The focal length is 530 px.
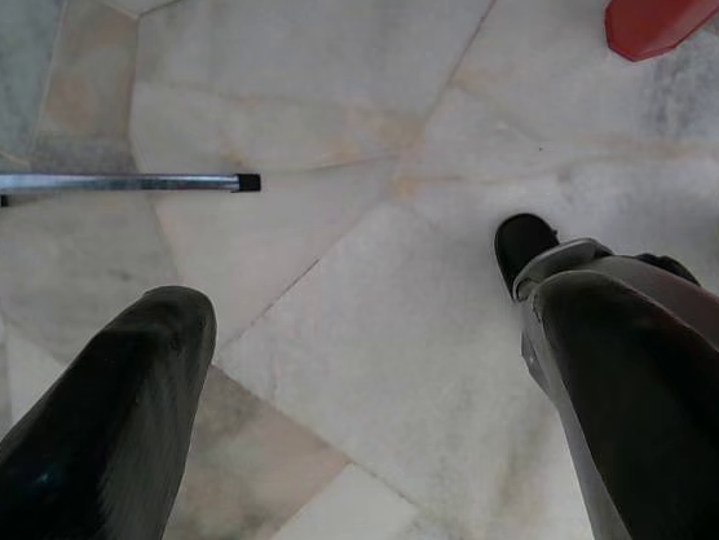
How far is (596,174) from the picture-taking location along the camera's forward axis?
590 millimetres

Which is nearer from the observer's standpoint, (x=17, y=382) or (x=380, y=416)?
(x=380, y=416)

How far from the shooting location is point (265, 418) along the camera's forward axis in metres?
0.691

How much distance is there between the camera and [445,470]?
0.653 meters

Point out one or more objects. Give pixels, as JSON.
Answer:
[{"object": "metal rod", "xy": [85, 184]}]

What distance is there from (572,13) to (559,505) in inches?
22.02

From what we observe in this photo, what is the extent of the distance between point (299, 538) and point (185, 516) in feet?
0.545

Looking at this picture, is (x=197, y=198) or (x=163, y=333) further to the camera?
(x=197, y=198)

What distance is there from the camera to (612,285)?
0.088 meters

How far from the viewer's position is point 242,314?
68.1 centimetres

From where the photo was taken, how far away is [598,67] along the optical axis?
1.887 feet

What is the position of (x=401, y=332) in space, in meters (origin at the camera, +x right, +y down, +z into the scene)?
(0.052, 0.075, 0.644)

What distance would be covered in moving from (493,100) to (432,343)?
0.289m

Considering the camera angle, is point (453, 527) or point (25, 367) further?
point (25, 367)

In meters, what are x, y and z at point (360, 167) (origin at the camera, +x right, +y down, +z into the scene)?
(0.002, -0.122, 0.631)

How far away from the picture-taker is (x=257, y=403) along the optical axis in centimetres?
69.1

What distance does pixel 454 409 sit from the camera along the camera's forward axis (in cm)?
64.2
